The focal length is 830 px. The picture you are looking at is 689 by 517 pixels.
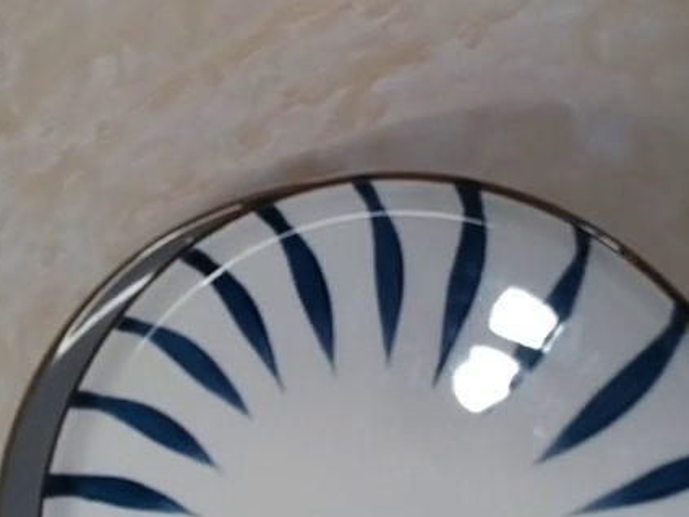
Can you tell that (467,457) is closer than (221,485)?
Yes

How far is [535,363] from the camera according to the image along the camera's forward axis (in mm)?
198

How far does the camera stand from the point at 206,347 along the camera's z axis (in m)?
0.23

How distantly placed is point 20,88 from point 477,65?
0.608ft

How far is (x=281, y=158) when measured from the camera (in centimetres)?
26.7

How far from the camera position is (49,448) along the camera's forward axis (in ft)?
0.78

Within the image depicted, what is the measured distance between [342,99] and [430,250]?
0.07m

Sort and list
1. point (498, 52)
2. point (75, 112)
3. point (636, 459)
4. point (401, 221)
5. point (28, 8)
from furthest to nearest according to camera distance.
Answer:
point (28, 8) > point (75, 112) > point (498, 52) > point (401, 221) > point (636, 459)

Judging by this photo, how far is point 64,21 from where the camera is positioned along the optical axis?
31.8cm

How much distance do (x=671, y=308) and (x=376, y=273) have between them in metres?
0.08

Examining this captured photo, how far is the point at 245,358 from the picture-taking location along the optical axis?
0.23 meters

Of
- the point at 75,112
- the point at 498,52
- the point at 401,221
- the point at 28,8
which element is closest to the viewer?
the point at 401,221

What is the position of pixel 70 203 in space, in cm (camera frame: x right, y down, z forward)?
(-10.0, -2.0, 29.3)

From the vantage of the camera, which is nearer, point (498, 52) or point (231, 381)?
point (231, 381)

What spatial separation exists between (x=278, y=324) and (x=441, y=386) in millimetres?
50

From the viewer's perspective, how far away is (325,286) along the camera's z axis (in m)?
0.23

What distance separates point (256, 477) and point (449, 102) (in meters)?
0.12

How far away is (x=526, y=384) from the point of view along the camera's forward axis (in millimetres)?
198

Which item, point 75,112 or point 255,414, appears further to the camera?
point 75,112

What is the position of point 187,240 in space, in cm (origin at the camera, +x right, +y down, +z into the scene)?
(-4.5, -0.5, 23.4)

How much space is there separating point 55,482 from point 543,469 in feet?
0.46

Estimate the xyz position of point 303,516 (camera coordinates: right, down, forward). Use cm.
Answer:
(-1.1, 6.8, 21.4)

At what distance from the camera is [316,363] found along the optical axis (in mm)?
222
